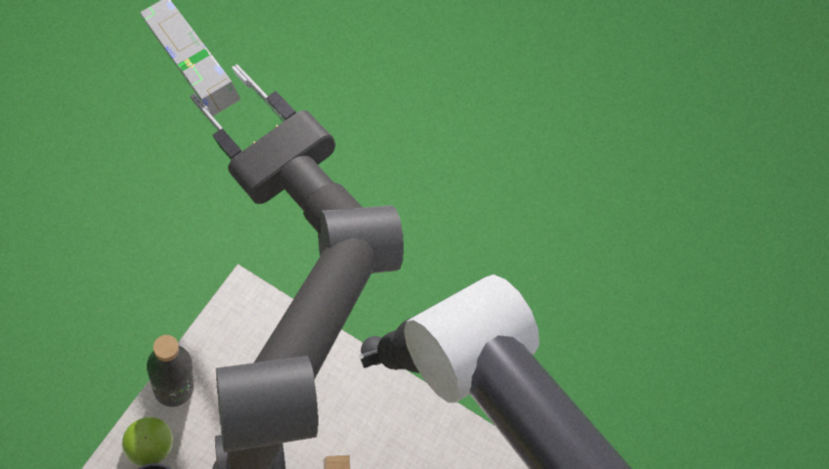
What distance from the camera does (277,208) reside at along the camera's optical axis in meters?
2.33

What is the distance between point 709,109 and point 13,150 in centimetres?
237.9

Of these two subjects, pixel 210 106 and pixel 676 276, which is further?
pixel 676 276

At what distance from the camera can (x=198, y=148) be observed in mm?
2353

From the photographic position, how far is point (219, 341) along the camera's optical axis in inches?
48.48

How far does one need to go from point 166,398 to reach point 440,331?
55.1 centimetres

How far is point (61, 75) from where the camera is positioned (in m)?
2.34

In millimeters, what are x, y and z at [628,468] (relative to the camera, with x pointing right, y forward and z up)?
(189, 682, -207)

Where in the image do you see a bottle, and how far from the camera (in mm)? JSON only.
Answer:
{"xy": [170, 371], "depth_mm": 1029}

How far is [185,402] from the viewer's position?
1.18 meters

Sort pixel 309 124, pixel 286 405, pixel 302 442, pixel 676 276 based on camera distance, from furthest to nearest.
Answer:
pixel 676 276, pixel 302 442, pixel 309 124, pixel 286 405

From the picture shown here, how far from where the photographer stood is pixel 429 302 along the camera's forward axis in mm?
2326

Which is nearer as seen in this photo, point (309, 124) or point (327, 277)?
point (327, 277)

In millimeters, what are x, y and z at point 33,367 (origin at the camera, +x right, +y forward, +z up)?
(-982, 1992, -344)

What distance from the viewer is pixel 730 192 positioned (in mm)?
2774

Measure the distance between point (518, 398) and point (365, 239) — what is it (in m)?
0.23

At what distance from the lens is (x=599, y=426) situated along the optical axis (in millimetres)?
2294

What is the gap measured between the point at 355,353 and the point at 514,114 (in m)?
1.60
